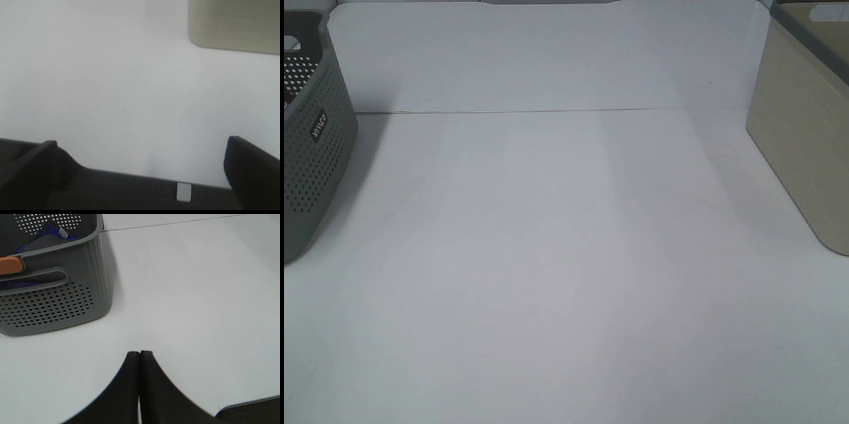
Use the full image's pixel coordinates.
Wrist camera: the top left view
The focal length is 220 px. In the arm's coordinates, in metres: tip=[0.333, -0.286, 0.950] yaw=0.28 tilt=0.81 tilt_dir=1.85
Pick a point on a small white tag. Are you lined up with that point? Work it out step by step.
Small white tag: pixel (184, 192)
Where the gripper would land if it went straight down: (136, 183)
Gap right in the image ~ 0.065 m
Gap up in the image ~ -0.010 m
Image right, in the arm's axes = (cos(yaw), sin(yaw)) = (cos(0.28), sin(0.28)) = (0.961, 0.276)
Image up, in the arm's axes = (-sin(yaw), cos(yaw)) = (-0.276, 0.961)
Move = gap right * image right + gap up * image up = 0.065 * (0.961, 0.276) + (-0.010) * (-0.276, 0.961) = (0.065, 0.008) m
Target = tip + move = (0.333, -0.286) + (0.065, 0.008) = (0.398, -0.278) m
Length of the move = sqrt(0.065**2 + 0.008**2) = 0.065 m
Lined up (within 0.02 m)? 0.065 >= 0.02, so no
